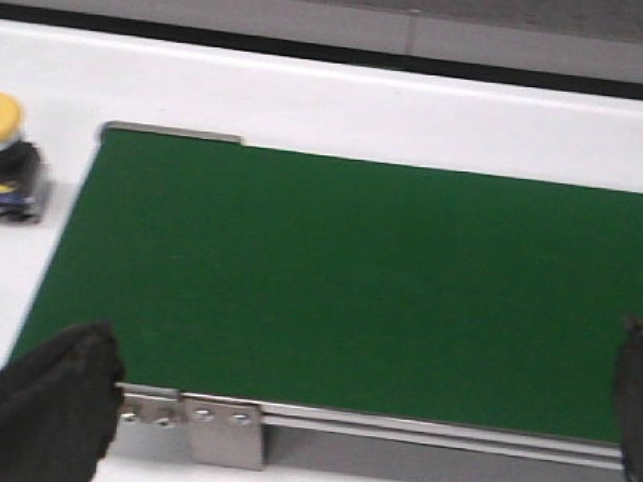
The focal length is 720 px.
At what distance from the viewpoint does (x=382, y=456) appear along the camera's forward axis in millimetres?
368

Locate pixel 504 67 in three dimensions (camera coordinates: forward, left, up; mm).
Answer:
(547, -141, 134)

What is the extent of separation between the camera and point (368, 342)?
331 mm

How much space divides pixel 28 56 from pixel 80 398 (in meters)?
0.507

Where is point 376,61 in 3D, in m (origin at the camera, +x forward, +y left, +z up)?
(0.559, -0.043, 0.140)

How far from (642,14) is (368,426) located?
35.1 cm

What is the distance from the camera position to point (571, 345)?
0.333 m

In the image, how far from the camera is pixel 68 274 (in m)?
0.348

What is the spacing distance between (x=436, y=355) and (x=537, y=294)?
0.063m

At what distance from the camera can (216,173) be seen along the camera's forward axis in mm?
389

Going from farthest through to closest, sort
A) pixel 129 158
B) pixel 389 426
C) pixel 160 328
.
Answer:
pixel 129 158
pixel 160 328
pixel 389 426

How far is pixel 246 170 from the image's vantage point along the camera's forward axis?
1.283ft

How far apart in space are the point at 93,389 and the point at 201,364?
0.746ft

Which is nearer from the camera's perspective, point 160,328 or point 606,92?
point 160,328

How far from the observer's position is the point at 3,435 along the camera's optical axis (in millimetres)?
76

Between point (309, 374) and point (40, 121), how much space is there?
29.3cm

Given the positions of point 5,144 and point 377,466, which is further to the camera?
point 5,144

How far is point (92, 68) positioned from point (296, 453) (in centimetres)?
32.4

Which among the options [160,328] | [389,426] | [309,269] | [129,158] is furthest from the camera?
[129,158]

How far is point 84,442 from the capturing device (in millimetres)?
96

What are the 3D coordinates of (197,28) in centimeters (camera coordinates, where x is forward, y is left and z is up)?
(56.0, 9.5, 16.3)

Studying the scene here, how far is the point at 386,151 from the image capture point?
50.0cm

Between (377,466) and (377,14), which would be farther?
(377,14)
